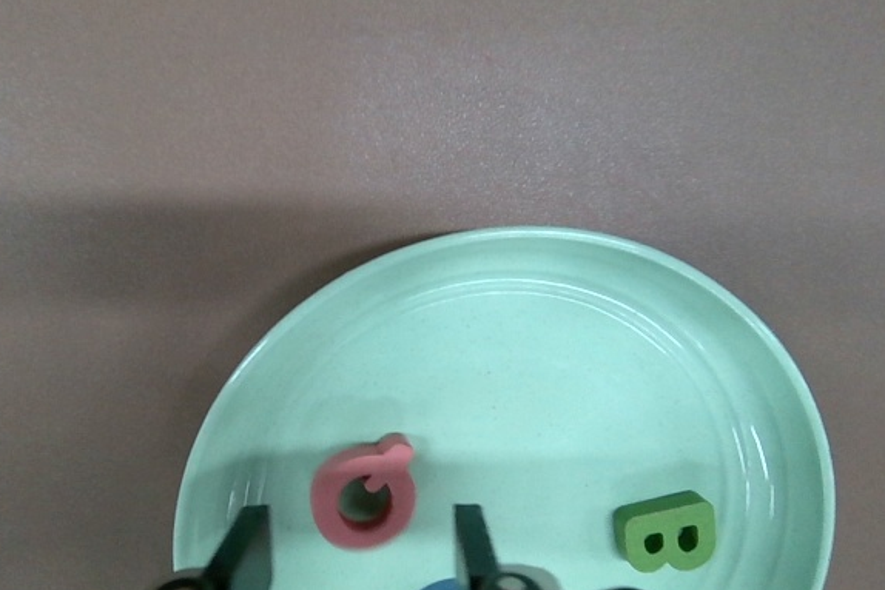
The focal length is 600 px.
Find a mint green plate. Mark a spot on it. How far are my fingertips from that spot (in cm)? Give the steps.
Where the fingertips would meet: at (360, 533), depth ~ 16.4 cm
Mint green plate: at (569, 376), depth ~ 18.8 cm
Forward = object depth - fingertip depth = 18.8 - 16.4 = 2.4 cm
Right of the fingertips ~ 6.4 cm
Down from the fingertips ~ -4.1 cm
Distance = sqrt(forward**2 + right**2 + down**2) = sqrt(2.4**2 + 6.4**2 + (-4.1)**2) = 8.0 cm
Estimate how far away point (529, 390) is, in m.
0.189
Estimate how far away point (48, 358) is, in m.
0.183
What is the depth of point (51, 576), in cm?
19.7
